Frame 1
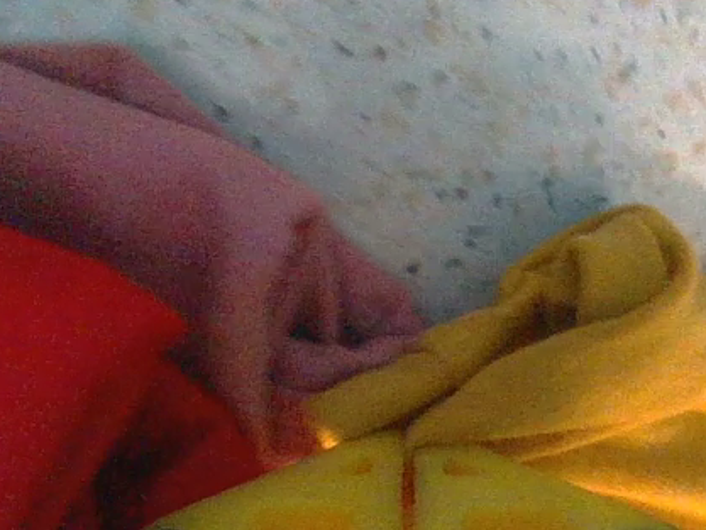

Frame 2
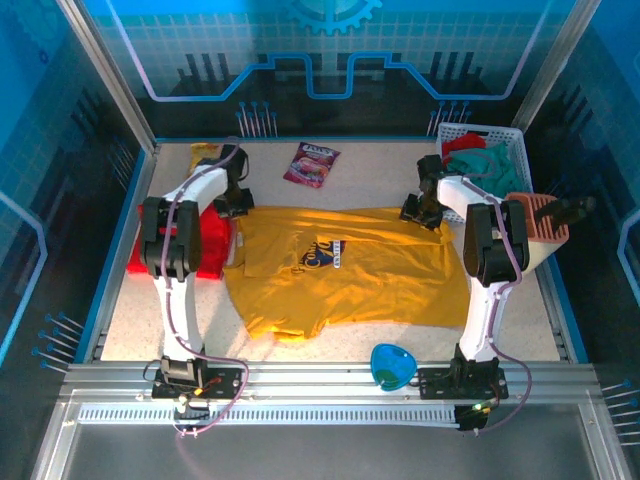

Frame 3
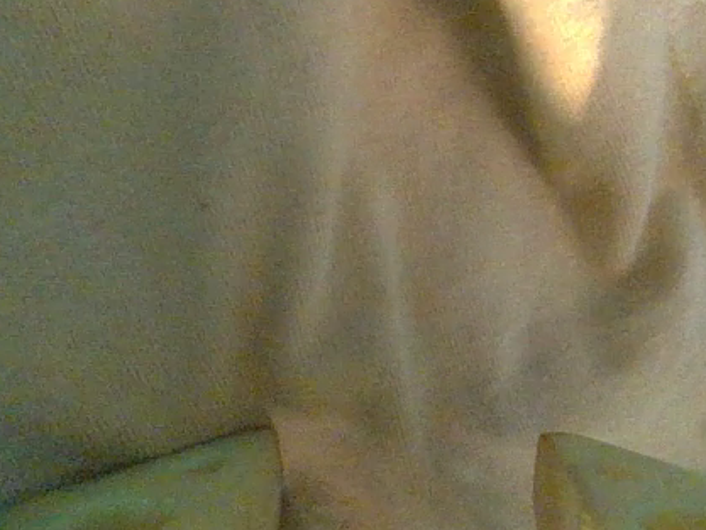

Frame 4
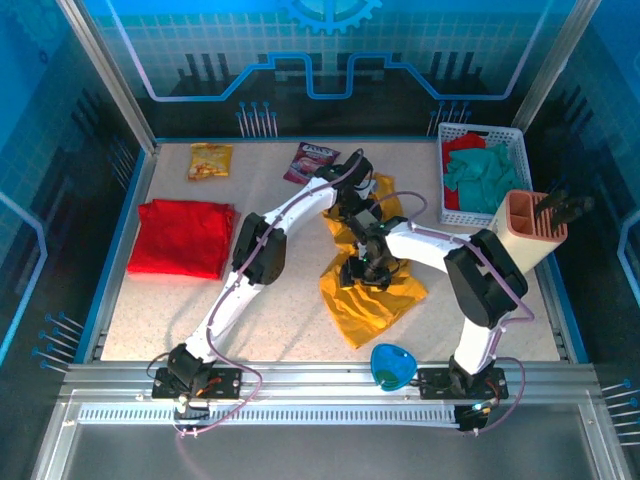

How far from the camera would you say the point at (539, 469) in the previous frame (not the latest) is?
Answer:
Around 3.6 inches.
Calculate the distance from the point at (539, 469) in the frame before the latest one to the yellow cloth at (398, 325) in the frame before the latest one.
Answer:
Straight line: 1.1 inches.
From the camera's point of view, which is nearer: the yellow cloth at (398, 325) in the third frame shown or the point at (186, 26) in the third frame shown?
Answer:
The point at (186, 26) in the third frame shown, I think.
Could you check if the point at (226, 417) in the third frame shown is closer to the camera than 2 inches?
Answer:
No
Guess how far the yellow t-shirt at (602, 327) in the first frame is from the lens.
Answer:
Around 3.5 inches.
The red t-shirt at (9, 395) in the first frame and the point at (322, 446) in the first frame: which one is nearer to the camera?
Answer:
The red t-shirt at (9, 395) in the first frame is the nearer one.
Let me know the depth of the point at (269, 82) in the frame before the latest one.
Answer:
Estimated at 3.1 inches.
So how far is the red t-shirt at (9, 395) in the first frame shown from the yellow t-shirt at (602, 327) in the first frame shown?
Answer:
I get 2.7 inches.
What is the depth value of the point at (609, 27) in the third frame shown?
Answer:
Its depth is about 3.7 inches.
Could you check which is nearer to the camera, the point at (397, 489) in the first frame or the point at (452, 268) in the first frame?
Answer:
The point at (397, 489) in the first frame is nearer.
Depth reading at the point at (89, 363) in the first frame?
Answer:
Its depth is about 2.5 inches.
